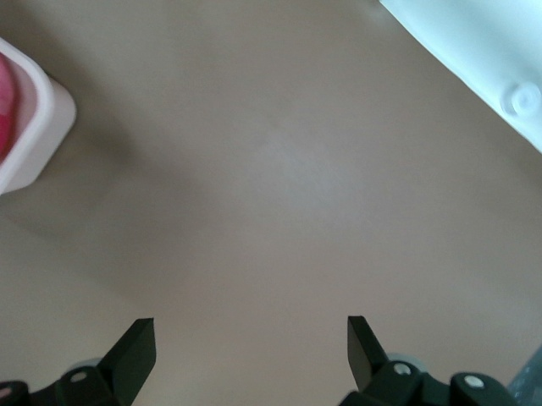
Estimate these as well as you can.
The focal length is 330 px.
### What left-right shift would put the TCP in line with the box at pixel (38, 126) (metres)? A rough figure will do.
left: 0.28 m

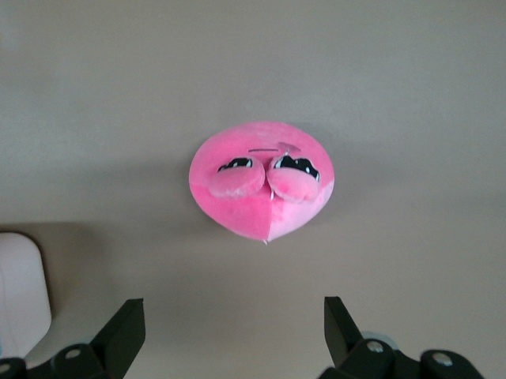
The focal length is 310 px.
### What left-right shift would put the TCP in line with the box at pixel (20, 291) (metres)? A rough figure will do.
left: 0.33 m

